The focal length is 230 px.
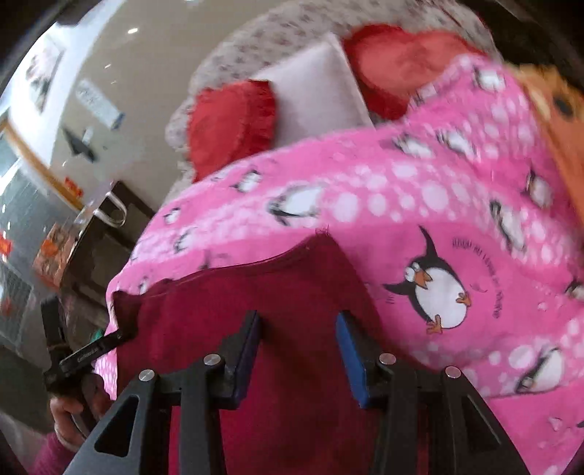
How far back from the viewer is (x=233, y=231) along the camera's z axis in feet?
0.672

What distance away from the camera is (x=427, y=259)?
0.114 meters

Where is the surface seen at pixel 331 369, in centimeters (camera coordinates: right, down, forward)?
(2.1, 6.0, 11.2)

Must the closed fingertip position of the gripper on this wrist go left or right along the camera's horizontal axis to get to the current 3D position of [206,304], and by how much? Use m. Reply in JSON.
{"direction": "left", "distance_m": 0.070}

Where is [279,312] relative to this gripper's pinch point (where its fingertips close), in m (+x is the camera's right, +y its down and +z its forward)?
(-0.010, -0.004, 0.007)

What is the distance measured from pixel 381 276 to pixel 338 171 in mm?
100

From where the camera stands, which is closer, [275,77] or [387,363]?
[387,363]

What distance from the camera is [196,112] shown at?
58.9cm

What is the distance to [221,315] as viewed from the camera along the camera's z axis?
0.507 feet

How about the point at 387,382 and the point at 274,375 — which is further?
the point at 274,375

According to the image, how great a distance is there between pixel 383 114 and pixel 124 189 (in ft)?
5.996

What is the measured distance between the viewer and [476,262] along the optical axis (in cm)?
10.0

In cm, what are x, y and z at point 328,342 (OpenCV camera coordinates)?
(2.0, 4.6, 11.9)

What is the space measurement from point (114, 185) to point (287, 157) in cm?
178.2

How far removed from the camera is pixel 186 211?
13.61 inches

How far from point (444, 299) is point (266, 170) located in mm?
229

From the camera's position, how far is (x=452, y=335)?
98 millimetres

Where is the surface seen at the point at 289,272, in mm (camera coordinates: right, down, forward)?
(-2, 8, 148)

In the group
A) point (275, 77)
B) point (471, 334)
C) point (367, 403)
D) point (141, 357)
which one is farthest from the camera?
point (275, 77)

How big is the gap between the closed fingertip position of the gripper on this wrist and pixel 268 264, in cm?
4.7

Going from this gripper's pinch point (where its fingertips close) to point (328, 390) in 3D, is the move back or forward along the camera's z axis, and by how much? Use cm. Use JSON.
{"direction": "back", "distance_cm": 2.1}

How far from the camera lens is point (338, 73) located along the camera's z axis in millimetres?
426

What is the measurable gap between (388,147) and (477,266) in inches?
5.08

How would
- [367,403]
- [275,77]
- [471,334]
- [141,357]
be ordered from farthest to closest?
[275,77] → [141,357] → [471,334] → [367,403]

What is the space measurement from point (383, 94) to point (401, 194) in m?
0.511

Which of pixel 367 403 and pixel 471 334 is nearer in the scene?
pixel 367 403

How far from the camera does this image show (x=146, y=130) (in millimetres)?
997
